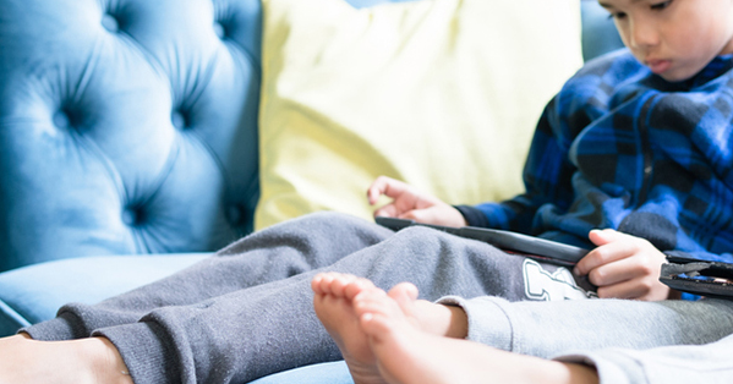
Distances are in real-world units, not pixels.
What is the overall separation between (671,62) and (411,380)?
25.0 inches

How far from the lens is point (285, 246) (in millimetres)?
1037

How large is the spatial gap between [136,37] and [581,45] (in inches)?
24.2

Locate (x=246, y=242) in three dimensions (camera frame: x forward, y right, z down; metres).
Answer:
(1.06, -0.11, 0.05)

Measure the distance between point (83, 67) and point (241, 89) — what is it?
22 centimetres

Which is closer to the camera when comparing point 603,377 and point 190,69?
point 603,377

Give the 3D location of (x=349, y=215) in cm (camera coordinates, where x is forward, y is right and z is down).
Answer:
(107, -2, 2)

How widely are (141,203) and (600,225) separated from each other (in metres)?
0.64

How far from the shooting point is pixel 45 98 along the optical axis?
4.64ft

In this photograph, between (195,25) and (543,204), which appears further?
(195,25)

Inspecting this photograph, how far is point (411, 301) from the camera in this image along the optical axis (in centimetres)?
75

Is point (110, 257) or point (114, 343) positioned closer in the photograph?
point (114, 343)

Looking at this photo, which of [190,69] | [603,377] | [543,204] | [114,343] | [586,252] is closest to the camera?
[603,377]

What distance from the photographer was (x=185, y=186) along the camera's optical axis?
1471mm

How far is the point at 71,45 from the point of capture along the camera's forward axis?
1.43 meters

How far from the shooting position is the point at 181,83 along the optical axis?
4.96ft

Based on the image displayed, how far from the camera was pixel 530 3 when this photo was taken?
4.78ft

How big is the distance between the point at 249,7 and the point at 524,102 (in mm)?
451

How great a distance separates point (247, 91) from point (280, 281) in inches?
26.7

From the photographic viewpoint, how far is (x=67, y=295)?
1.15 metres

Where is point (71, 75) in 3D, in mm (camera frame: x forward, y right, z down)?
(1429, -376, -151)

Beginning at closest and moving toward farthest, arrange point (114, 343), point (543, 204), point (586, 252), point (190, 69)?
point (114, 343) → point (586, 252) → point (543, 204) → point (190, 69)

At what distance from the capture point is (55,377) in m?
0.81
